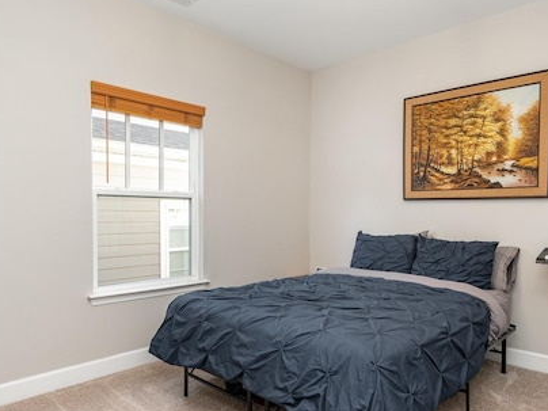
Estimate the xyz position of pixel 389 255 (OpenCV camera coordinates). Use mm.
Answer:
(1014, 439, 3372)

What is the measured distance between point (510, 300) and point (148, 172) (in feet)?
10.0

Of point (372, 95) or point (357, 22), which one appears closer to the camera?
point (357, 22)

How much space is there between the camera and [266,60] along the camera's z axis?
4.11m

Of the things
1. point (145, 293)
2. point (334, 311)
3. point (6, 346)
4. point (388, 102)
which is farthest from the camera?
point (388, 102)

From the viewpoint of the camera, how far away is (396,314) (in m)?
2.03

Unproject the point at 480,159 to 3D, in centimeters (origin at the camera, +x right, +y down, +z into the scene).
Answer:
(170, -38, 316)

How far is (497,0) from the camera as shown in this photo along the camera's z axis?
294 centimetres

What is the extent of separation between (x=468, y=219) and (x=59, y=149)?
3159 mm

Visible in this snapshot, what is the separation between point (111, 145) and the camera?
10.3 feet

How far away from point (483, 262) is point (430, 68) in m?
1.79

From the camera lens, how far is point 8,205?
264cm

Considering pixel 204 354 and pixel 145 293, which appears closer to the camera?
pixel 204 354

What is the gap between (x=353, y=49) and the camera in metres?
3.92

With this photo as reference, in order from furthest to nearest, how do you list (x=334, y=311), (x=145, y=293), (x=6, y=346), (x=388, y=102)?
(x=388, y=102)
(x=145, y=293)
(x=6, y=346)
(x=334, y=311)

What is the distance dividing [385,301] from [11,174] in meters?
2.45

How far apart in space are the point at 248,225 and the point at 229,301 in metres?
1.58

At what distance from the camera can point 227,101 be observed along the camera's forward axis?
3.77m

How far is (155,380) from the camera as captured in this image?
2841 millimetres

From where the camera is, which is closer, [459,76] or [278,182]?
[459,76]

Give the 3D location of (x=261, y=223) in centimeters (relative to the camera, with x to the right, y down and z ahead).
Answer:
(-12, 18, 403)

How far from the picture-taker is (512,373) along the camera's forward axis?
278cm

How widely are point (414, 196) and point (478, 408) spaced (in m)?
1.87
